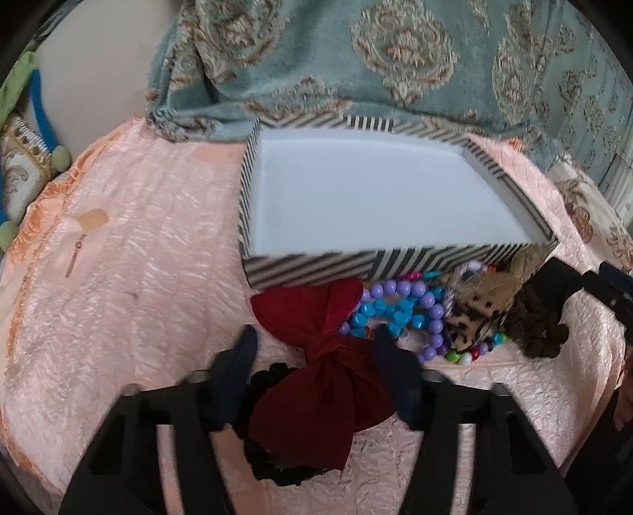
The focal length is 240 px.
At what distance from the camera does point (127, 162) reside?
260 millimetres

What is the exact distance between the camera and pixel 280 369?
0.118 metres

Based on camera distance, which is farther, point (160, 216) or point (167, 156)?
point (167, 156)

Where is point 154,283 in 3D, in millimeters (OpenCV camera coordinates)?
(-117, 13, 146)

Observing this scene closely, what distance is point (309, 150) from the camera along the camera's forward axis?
0.272 metres

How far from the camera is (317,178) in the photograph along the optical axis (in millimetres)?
237

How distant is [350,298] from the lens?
0.140 meters

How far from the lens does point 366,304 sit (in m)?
0.144

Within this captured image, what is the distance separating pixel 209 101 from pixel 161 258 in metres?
0.334

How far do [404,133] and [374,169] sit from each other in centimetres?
10.7

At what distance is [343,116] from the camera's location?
0.273 m

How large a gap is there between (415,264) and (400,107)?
35.7cm

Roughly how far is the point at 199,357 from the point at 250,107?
374 millimetres

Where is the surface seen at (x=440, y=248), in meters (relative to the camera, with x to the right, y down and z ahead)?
(0.081, -0.011, 0.143)

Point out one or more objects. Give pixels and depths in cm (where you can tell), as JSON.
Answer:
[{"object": "black lace scrunchie", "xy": [277, 472]}, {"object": "dark red bow", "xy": [317, 380], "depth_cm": 10.6}, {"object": "brown scrunchie", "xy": [542, 337]}, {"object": "striped box", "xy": [309, 269], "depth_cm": 14.3}, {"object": "leopard-print ribbon bow", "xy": [479, 305], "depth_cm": 12.0}, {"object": "peach quilted bedspread", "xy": [139, 258], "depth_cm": 15.1}]

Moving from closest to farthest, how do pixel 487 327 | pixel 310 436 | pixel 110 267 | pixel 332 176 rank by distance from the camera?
1. pixel 310 436
2. pixel 487 327
3. pixel 110 267
4. pixel 332 176

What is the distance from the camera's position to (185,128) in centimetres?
29.7

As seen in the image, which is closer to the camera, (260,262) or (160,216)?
(260,262)
